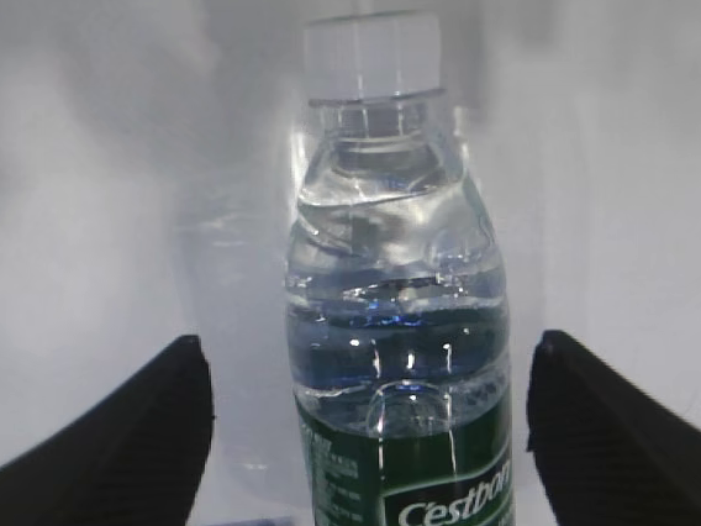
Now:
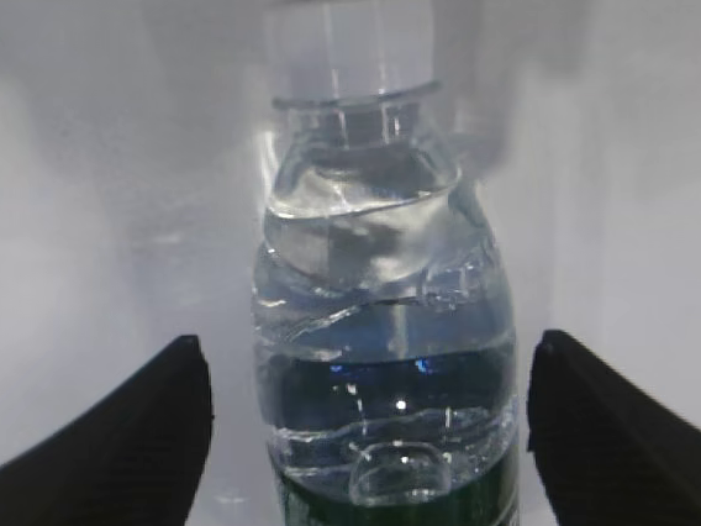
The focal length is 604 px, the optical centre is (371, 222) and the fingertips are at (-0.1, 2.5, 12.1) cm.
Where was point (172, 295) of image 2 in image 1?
[212, 276]
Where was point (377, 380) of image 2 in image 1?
[390, 334]
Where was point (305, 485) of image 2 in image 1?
[328, 424]
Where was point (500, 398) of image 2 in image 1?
[494, 351]
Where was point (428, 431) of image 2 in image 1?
[433, 376]
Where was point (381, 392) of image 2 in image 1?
[394, 345]
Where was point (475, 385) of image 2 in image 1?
[473, 340]
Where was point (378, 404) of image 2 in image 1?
[391, 357]
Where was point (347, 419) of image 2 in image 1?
[365, 370]
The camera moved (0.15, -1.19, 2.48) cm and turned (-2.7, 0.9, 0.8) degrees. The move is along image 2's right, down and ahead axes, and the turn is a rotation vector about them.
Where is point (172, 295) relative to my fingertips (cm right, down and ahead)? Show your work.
Same point in image 1: (212, 276)
Lens distortion: small
Without the rotation = (212, 276) rotated by (2.7, -0.9, -0.8) degrees = (203, 250)
Parallax in y = 250 - 295 = -45 px
Pixels from centre = 250 - 222 = 28 px
Depth = (focal length * move down - pixels from centre * move ahead) / parallax = (604 * (-1.19) - 28 * 2.48) / (-45) = (-718.76 - 69.44) / (-45) = -788.2 / (-45) = 17.5 cm
Right of the camera = (x - centre x) * depth / focal length = (172 - 371) * 17.5 / 604 = -5.8 cm
Down from the camera = (y - centre y) * depth / focal length = (295 - 222) * 17.5 / 604 = 2.1 cm
From the fingertips = (right, down, depth) - fingertips = (-5.8, 2.1, 17.5) - (-0.1, 2.5, 12.1) = (-5.7, -0.4, 5.4) cm
Between the fingers? no
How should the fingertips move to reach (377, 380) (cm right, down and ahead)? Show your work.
Same point in image 1: (390, 334)
Lens distortion: small
Without the rotation = (390, 334) rotated by (2.7, -0.9, -0.8) degrees = (382, 305)
Parallax in y = 305 - 380 = -75 px
Pixels from centre = 305 - 222 = 83 px
Depth = (focal length * move down - pixels from centre * move ahead) / parallax = (604 * (-1.19) - 83 * 2.48) / (-75) = (-718.76 - 205.84) / (-75) = -924.6 / (-75) = 12.3 cm
Right of the camera = (x - centre x) * depth / focal length = (377 - 371) * 12.3 / 604 = 0.1 cm
Down from the camera = (y - centre y) * depth / focal length = (380 - 222) * 12.3 / 604 = 3.2 cm
From the fingertips = (right, down, depth) - fingertips = (0.1, 3.2, 12.3) - (-0.1, 2.5, 12.1) = (0.2, 0.7, 0.2) cm
Between the fingers? yes
